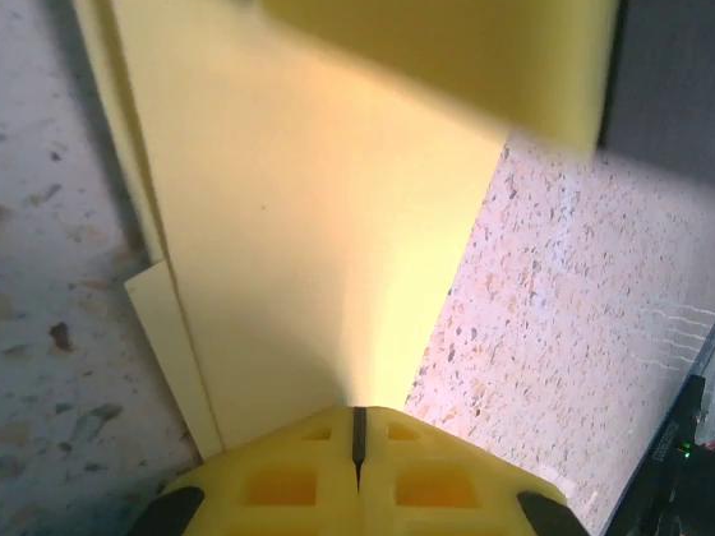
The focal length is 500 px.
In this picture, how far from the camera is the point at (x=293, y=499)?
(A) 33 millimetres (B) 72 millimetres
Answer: (B)
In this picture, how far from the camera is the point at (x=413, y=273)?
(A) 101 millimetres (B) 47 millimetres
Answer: (A)
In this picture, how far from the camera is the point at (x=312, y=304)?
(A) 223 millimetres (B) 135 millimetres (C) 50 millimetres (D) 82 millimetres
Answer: (D)
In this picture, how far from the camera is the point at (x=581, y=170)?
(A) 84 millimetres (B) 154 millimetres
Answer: (B)
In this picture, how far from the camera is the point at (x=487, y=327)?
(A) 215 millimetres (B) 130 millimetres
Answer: (B)
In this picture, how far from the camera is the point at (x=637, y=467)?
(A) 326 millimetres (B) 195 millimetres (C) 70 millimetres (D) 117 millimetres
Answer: (A)
